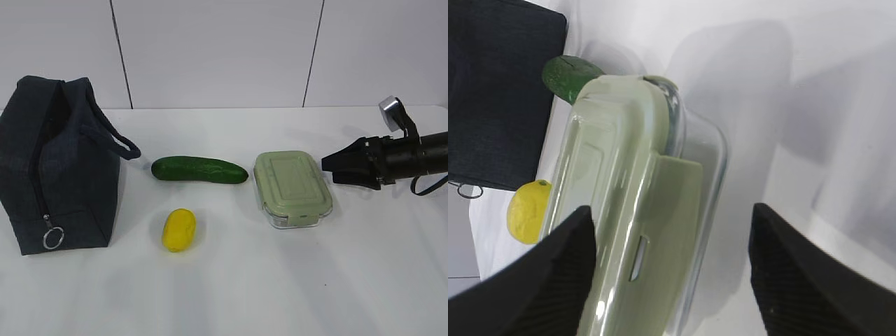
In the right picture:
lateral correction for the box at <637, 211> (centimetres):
1.3 to the left
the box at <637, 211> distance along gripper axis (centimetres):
1.7
